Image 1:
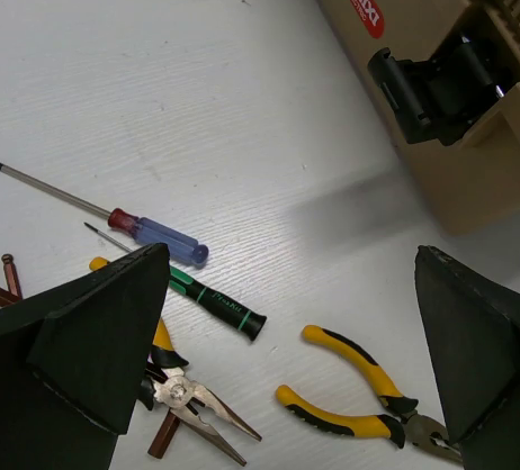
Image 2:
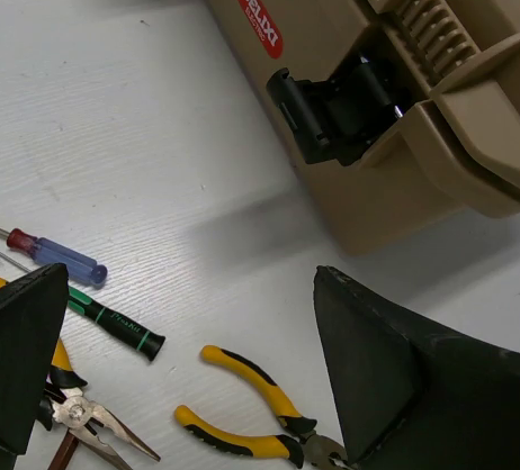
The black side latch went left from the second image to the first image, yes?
No
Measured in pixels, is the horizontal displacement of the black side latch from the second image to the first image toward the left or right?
Right
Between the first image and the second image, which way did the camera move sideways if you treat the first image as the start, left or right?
Right
